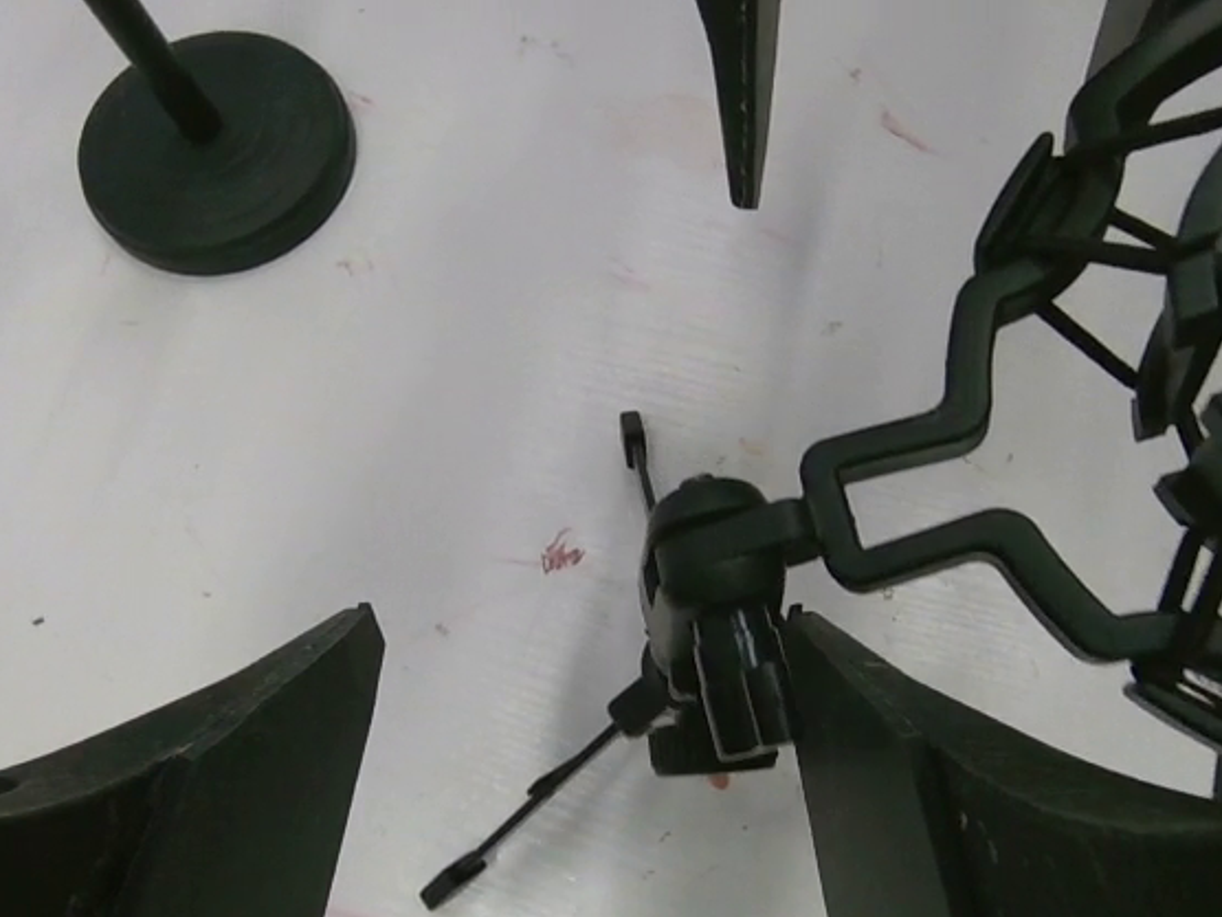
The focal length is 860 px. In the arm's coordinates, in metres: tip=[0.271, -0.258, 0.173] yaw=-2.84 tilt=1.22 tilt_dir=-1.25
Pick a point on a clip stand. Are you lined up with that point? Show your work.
Clip stand: at (218, 152)
Going straight down, the gripper lands at: (627, 735)
Offset right in the image ≈ -0.165 m
Offset up in the image ≈ 0.231 m
Image right, in the arm's axes = (cos(yaw), sin(yaw)) = (cos(-2.84), sin(-2.84)) = (-0.955, -0.297)
Image up, in the arm's axes = (-sin(yaw), cos(yaw)) = (0.297, -0.955)
Move = offset right × image right + offset up × image up = -0.165 × (-0.955, -0.297) + 0.231 × (0.297, -0.955) = (0.226, -0.172) m
Goal = tip + move = (0.271, -0.258) + (0.226, -0.172) = (0.497, -0.430) m
Distance to move = √(0.226² + (-0.172)²) = 0.284 m
Lined up (within 0.02 m)? 0.284 ≥ 0.02, so no
